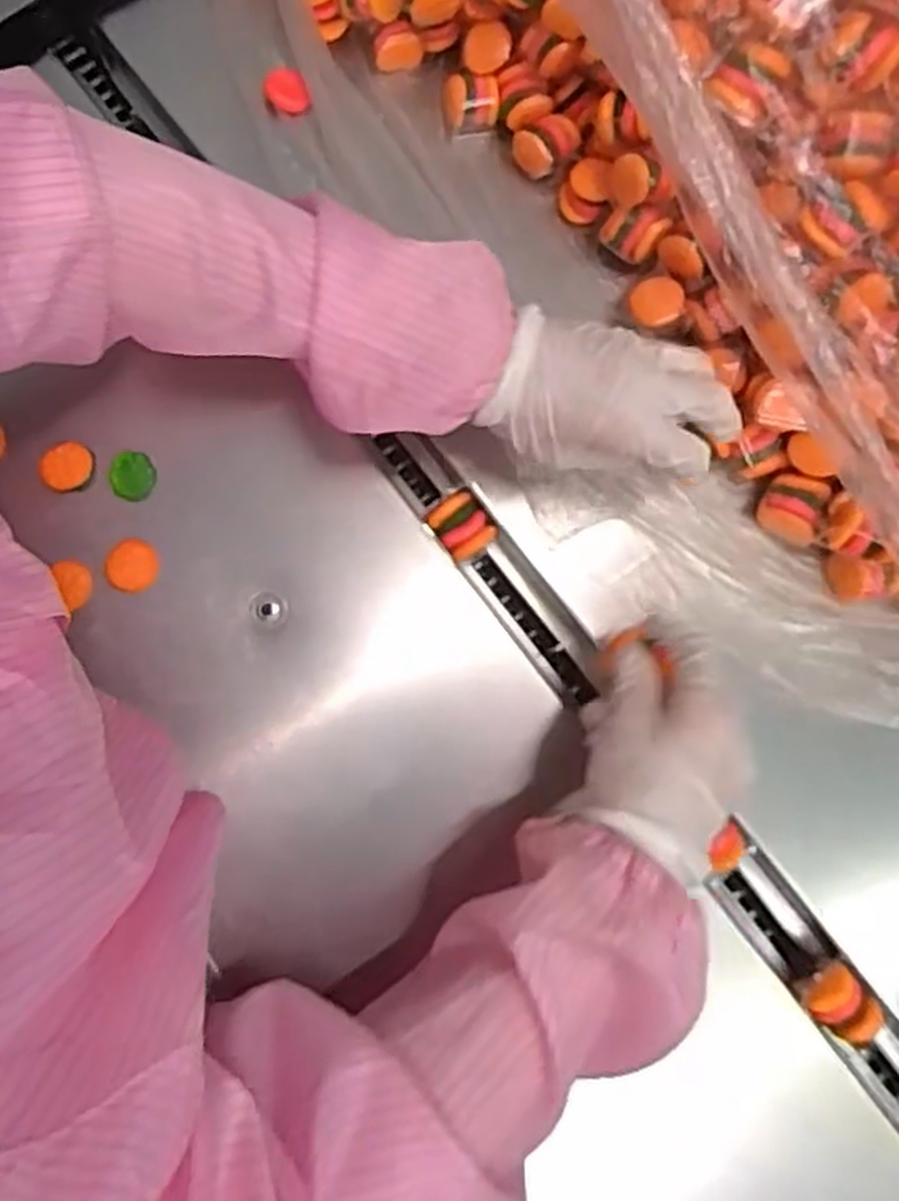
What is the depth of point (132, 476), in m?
0.499
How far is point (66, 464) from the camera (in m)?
0.490
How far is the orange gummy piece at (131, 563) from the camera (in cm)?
49.1
